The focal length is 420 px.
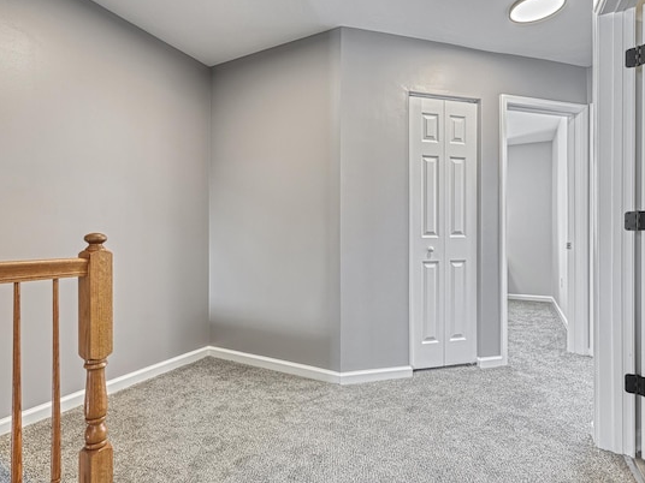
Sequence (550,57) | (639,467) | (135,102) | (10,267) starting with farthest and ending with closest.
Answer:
(550,57) → (135,102) → (639,467) → (10,267)

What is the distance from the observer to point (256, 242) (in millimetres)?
3163

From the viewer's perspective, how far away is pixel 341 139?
2.82m

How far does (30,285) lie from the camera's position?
2095mm

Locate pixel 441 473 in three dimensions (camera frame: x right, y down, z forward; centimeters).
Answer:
(48, 95, 173)

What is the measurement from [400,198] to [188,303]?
1765 millimetres

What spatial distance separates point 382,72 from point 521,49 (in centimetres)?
112

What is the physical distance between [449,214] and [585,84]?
5.33 feet

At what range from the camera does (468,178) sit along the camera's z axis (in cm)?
314

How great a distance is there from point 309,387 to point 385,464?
3.23ft

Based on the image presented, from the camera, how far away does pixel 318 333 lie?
2.91m

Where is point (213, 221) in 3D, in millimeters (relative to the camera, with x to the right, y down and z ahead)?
(-886, -161, 3344)

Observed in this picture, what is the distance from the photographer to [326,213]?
9.47 feet

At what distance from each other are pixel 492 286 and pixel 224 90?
8.41 ft

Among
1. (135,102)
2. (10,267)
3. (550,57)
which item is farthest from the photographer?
(550,57)

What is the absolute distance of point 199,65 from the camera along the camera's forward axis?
323cm

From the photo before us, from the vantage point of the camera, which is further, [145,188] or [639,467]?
[145,188]

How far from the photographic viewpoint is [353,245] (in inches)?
113

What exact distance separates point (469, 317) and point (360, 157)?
4.68 feet

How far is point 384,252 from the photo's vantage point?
2.93m

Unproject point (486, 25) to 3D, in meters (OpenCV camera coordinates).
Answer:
(1.07, -1.42, 2.79)

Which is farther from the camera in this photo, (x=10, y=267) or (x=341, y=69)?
(x=341, y=69)

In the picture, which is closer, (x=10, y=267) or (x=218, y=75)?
(x=10, y=267)
